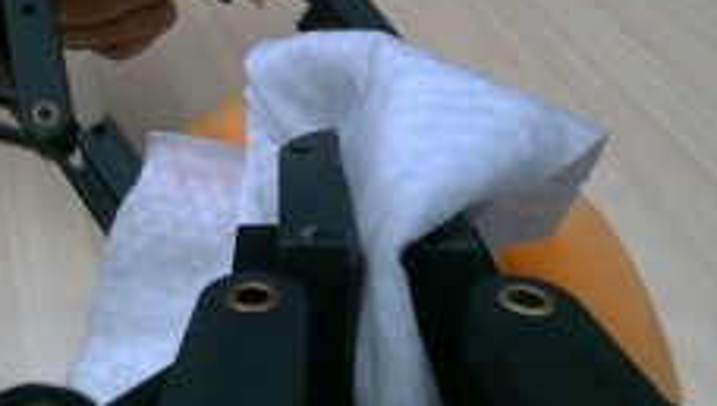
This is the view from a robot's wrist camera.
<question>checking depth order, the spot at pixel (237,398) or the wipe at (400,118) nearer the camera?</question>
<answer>the spot at pixel (237,398)</answer>
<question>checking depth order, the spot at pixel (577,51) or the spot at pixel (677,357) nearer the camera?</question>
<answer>the spot at pixel (677,357)</answer>
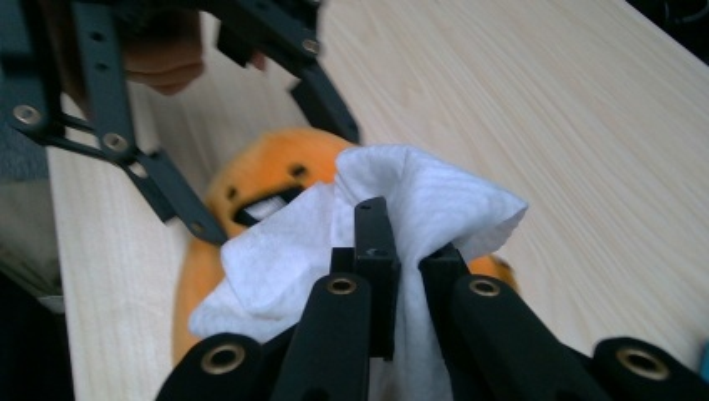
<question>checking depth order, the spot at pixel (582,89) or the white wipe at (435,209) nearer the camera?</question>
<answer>the white wipe at (435,209)</answer>
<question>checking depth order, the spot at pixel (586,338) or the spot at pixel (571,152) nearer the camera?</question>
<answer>the spot at pixel (586,338)</answer>
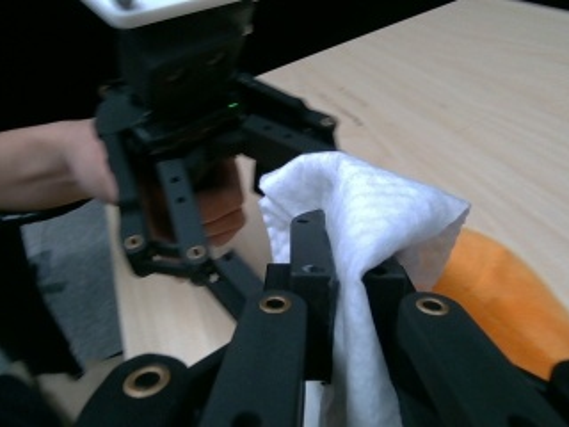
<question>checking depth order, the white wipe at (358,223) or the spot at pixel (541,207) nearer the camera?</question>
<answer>the white wipe at (358,223)</answer>
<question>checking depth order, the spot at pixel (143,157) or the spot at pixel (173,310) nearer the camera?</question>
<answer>the spot at pixel (143,157)</answer>
